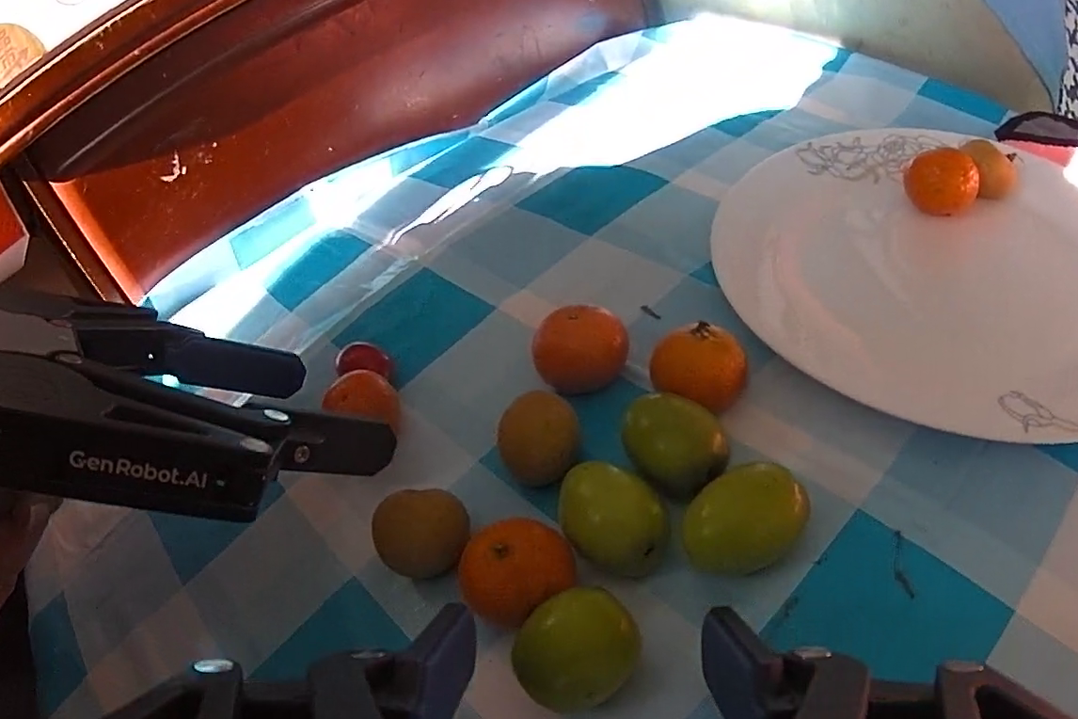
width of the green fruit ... 3 centimeters
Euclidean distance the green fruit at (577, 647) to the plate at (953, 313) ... 18 centimeters
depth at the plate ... 23 centimeters
